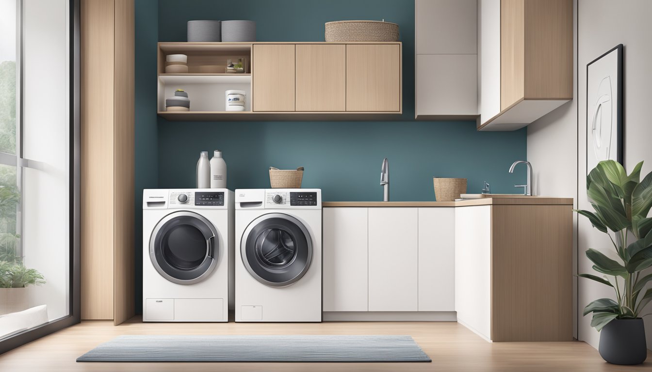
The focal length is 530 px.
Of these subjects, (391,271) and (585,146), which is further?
(391,271)

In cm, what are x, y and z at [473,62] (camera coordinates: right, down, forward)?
(108, -91, 391)

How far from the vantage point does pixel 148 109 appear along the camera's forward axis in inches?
155

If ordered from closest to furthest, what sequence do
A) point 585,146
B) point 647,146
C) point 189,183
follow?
1. point 647,146
2. point 585,146
3. point 189,183

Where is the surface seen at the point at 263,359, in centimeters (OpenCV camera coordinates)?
(-30, 83, 253)

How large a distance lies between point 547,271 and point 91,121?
288 centimetres

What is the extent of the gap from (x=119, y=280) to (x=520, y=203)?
8.25 ft

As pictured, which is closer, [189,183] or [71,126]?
[71,126]

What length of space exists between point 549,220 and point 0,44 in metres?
2.99

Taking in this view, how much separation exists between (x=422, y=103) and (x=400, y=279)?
1313 millimetres

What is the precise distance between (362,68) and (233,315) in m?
1.97

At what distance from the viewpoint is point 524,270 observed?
291cm

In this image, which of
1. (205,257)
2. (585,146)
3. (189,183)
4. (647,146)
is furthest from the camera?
(189,183)

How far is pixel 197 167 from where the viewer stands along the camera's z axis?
3809mm

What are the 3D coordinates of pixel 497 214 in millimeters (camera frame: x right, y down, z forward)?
(938, 158, 2910)

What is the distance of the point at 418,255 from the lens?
3.54 m

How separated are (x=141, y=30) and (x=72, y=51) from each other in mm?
626

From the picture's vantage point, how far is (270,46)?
385 centimetres

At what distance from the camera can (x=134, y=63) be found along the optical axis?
3701 mm

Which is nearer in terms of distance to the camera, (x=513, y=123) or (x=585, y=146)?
(x=585, y=146)

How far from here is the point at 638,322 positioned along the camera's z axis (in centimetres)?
236

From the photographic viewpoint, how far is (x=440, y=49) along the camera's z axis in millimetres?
3924

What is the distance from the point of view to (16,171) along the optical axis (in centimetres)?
274
